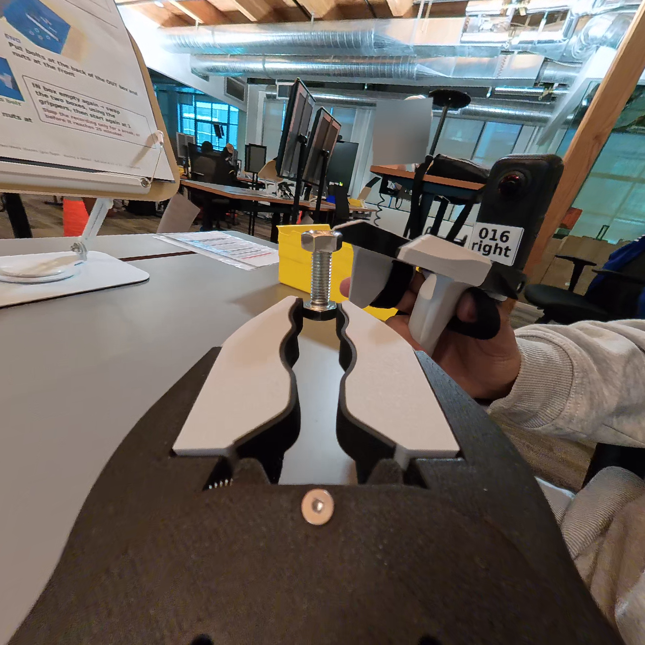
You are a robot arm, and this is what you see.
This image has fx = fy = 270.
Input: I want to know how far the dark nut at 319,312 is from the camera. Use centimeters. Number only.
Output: 13.0
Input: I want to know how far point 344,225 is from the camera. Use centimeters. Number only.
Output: 16.2
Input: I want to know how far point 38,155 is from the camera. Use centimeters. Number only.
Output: 27.3
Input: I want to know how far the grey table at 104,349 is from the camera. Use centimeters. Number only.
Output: 26.4
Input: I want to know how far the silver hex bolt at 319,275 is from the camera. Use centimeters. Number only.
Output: 12.7
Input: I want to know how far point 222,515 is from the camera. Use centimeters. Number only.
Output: 4.9
